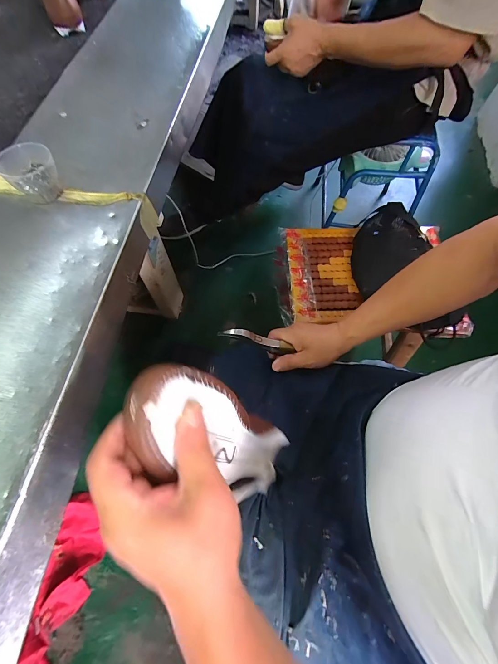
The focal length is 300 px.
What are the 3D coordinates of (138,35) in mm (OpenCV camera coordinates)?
(-210, -564, 542)

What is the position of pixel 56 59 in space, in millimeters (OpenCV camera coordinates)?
(-386, -547, 578)

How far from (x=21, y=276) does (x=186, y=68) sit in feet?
1.580

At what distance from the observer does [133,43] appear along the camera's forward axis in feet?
1.758

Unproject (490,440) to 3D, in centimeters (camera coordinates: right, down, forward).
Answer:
(19.6, 8.7, 25.0)

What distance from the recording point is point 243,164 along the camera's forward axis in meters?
0.826

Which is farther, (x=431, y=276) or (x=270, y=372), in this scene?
(x=270, y=372)

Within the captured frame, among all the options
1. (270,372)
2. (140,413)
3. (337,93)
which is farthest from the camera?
(337,93)

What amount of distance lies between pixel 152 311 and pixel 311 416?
0.718m

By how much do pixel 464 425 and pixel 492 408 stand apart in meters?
0.026

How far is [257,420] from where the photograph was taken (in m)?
0.375

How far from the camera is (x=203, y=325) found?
3.445 ft

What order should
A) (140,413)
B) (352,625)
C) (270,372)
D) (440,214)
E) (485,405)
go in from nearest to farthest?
(140,413) < (485,405) < (352,625) < (270,372) < (440,214)

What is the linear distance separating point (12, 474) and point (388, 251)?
0.673 metres

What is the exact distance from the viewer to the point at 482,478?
0.794ft

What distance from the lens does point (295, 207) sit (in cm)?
119.3

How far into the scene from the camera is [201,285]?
1.059 m

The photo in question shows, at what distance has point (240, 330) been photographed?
43.9 cm

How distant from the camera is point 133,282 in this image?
1.280 feet

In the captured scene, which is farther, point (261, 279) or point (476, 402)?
point (261, 279)

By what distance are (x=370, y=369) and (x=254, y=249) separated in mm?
828

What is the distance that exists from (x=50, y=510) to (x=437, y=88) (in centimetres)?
92.5

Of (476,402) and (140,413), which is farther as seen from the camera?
(476,402)
